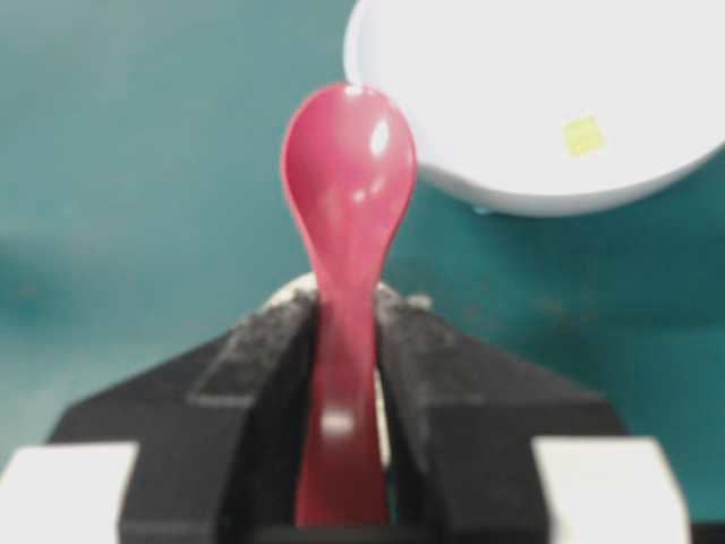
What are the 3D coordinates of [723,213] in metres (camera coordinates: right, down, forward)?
(0.146, -0.028, 0.294)

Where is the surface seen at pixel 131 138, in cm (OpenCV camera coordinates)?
(-11.2, -7.1, 36.4)

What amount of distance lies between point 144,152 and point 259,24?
0.317ft

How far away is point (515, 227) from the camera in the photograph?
306mm

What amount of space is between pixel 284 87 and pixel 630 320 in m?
0.20

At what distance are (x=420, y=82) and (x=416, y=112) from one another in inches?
0.65

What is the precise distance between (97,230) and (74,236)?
0.01 m

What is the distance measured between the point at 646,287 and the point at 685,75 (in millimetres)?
87

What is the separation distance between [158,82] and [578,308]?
0.792 ft

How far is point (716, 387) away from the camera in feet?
0.86

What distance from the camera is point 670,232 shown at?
0.29 m

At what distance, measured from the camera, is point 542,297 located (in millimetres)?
288

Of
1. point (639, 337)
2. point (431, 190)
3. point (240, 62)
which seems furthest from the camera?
point (240, 62)

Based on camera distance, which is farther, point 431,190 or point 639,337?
point 431,190

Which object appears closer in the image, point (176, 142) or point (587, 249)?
point (587, 249)

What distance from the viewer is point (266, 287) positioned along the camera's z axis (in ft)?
1.02

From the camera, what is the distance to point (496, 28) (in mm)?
329

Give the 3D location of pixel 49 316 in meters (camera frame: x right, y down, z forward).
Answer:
(-0.134, 0.015, 0.320)

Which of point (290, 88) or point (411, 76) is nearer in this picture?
point (411, 76)

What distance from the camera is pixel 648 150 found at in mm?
289

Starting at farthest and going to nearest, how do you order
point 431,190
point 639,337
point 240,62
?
point 240,62 → point 431,190 → point 639,337

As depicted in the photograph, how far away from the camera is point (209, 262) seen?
1.053 feet

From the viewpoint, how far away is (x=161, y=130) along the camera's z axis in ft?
1.19
